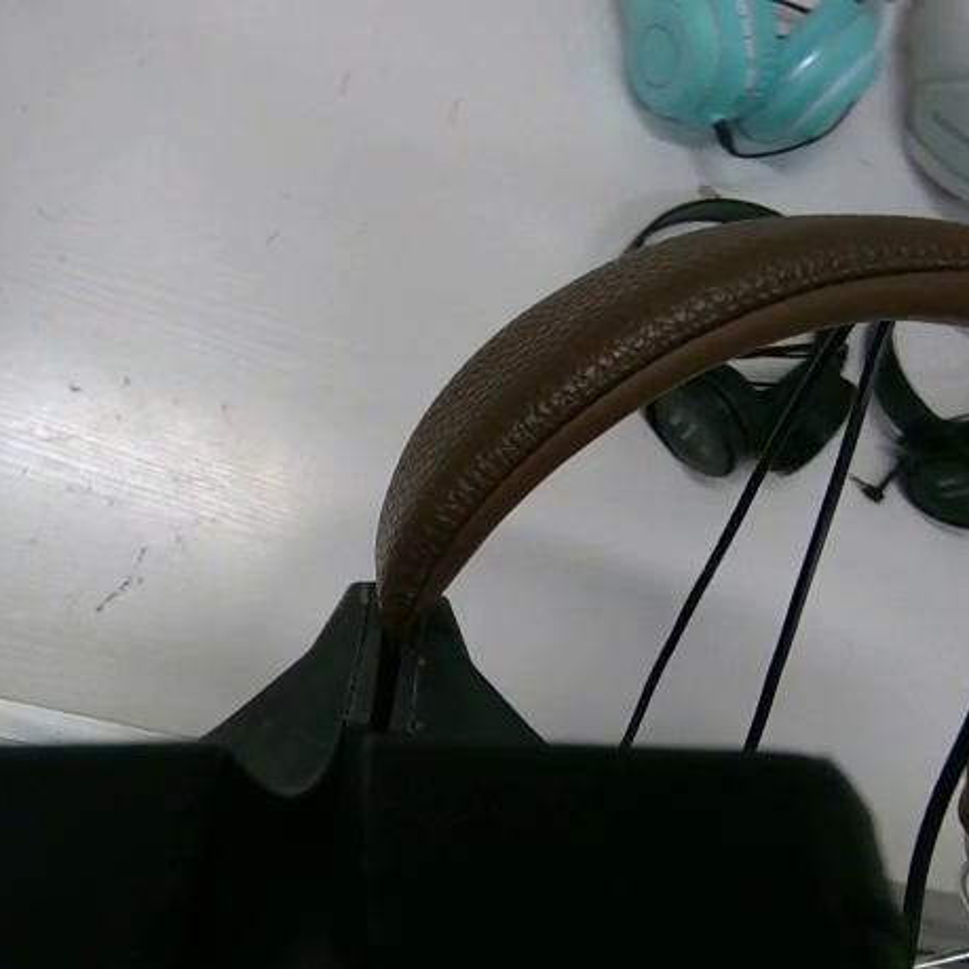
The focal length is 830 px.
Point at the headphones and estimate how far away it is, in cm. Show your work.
Location: (710, 62)
Edge pixels: (628, 78), (875, 78)
Span in the image = 875 - 628 = 247 px
Actual span ~ 13.7 cm
Depth = focal length * actual span / span in the image = 830 * 13.7 / 247 = 46.0 cm
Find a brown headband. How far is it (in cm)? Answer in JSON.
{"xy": [634, 328], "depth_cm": 10.8}
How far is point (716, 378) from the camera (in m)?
0.442
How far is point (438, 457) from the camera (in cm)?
11.6
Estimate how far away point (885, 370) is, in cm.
50.6
